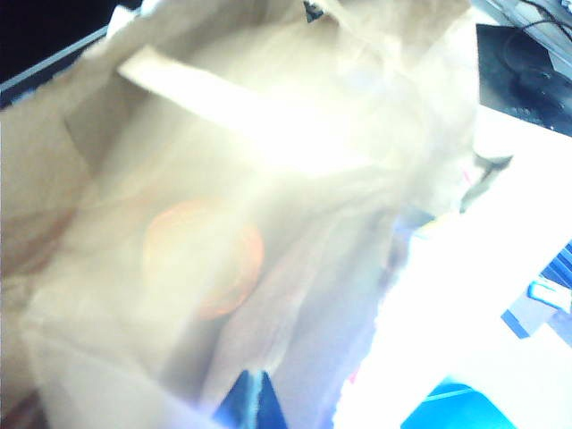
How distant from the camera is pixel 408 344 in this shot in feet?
1.331

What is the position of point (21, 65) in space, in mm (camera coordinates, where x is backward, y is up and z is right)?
(-324, 120, -217)

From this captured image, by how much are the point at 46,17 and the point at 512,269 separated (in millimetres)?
505

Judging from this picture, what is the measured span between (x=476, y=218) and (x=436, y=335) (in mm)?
152

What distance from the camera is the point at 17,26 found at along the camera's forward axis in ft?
0.992

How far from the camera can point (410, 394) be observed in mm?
384

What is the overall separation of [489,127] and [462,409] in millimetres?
742

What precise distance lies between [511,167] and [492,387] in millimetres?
863

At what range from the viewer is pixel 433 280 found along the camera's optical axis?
17.29 inches

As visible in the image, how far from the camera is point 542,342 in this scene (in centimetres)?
120.0

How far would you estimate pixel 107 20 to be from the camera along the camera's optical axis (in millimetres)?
357

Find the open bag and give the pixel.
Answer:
[357,224]

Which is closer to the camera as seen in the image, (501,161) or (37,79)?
(37,79)

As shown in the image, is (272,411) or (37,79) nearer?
(272,411)

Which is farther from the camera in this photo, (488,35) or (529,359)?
(529,359)

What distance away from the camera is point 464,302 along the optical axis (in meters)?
0.432

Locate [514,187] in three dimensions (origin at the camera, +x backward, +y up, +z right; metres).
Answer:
(-0.502, 0.035, 0.271)

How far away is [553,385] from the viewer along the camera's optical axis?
115.1 centimetres
